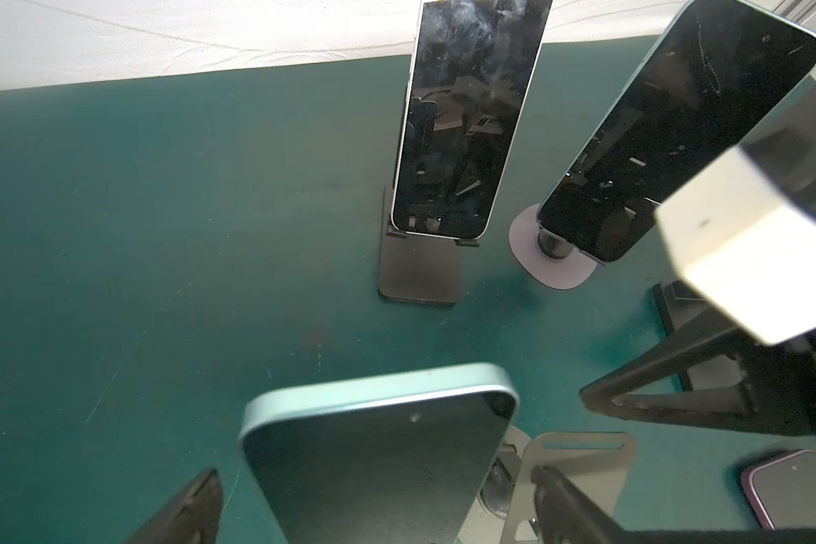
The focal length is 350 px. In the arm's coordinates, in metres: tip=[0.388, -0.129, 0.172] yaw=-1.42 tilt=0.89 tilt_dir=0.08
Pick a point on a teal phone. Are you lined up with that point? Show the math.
Teal phone: pixel (370, 467)
Spot straight below the gripper: (371, 490)
Offset right in the image: about -0.001 m
Offset up in the image: about 0.006 m
Image right, in the arm's axes = (cos(yaw), sin(yaw)) = (cos(-1.42), sin(-1.42)) = (0.150, -0.989)
Image up, in the arm's axes = (-sin(yaw), cos(yaw)) = (0.989, 0.150)
Move = offset right * image right + offset up * image up = -0.001 * (0.150, -0.989) + 0.006 * (0.989, 0.150) = (0.006, 0.002) m
Goal = tip + move = (0.388, -0.129) + (0.006, 0.002) = (0.394, -0.127) m
Length of the move = sqrt(0.006^2 + 0.002^2) = 0.006 m
Lined up (within 0.02 m)? 0.006 < 0.02, so yes
